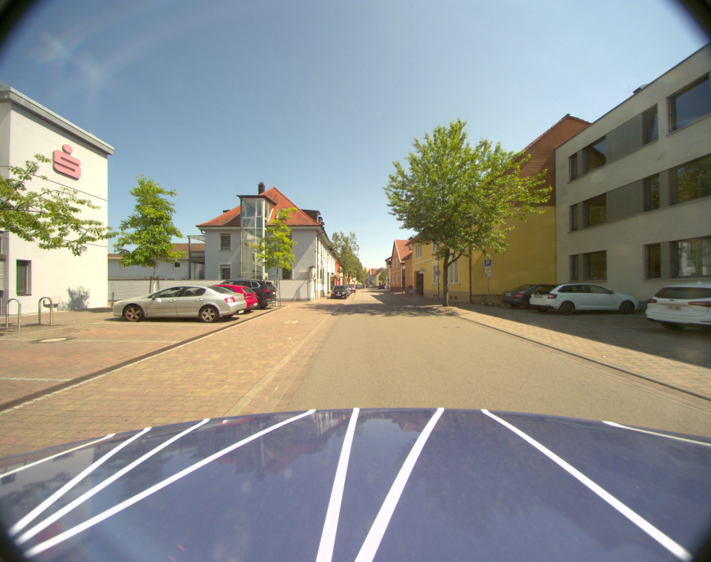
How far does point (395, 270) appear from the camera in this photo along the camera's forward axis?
162ft

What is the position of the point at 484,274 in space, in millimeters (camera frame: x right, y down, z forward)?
(8998, -639, 17679)

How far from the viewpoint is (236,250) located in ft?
81.1

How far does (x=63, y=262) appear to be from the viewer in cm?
1243

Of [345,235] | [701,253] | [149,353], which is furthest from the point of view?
[345,235]

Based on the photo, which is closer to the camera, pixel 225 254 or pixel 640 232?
pixel 640 232

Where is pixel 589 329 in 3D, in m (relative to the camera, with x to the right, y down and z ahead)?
(8.05, 1.58, 8.64)

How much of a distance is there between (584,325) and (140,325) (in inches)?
659

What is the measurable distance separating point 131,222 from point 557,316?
68.3 ft

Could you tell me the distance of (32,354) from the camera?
570 centimetres

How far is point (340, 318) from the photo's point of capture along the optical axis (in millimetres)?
12355

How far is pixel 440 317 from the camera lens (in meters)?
12.5

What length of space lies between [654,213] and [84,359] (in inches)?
847

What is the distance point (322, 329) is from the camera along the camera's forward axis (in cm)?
922

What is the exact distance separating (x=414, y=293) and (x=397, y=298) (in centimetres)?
711

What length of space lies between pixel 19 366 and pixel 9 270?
9945 mm

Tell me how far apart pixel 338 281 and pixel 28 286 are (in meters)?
42.7

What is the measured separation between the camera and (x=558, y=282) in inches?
690

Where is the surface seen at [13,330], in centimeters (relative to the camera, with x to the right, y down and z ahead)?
(-1102, 149, 801)

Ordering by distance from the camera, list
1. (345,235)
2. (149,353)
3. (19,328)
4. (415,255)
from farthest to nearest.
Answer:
(415,255), (345,235), (19,328), (149,353)

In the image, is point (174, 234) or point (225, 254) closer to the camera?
point (174, 234)

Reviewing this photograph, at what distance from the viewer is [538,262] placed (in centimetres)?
1762

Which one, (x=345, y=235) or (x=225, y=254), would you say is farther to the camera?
(x=345, y=235)
